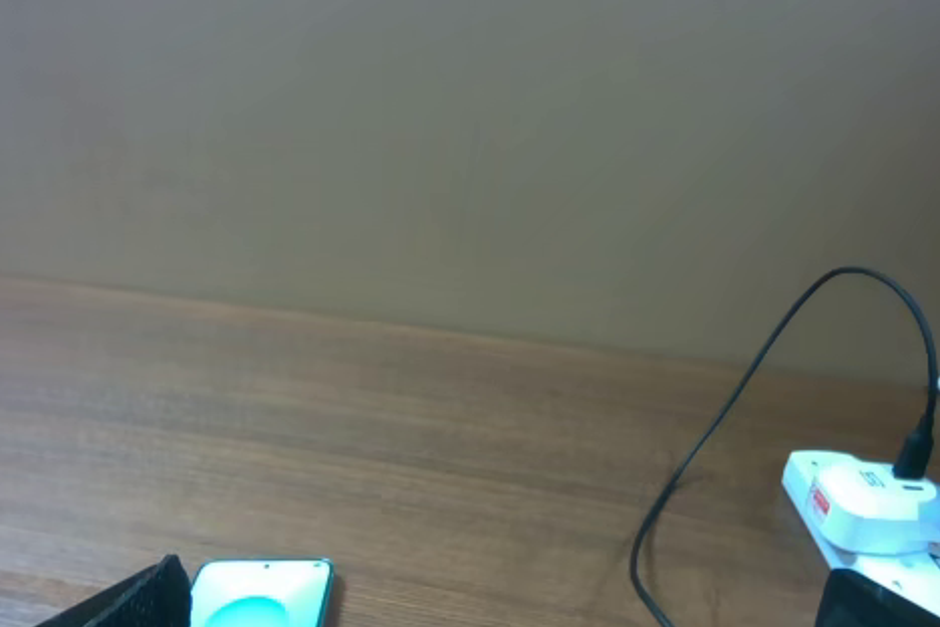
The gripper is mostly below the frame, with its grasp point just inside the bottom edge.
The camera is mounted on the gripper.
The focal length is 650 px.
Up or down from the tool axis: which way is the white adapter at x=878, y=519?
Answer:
It's down.
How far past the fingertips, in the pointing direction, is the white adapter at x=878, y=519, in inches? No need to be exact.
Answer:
It's 8 in.
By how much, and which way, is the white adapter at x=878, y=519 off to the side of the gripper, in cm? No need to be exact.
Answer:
Maybe 19 cm to the right.
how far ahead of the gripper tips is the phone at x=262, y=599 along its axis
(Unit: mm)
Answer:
Still 164 mm.
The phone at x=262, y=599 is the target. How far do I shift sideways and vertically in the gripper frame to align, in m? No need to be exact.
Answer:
Shift 0.12 m to the left and 0.16 m down.
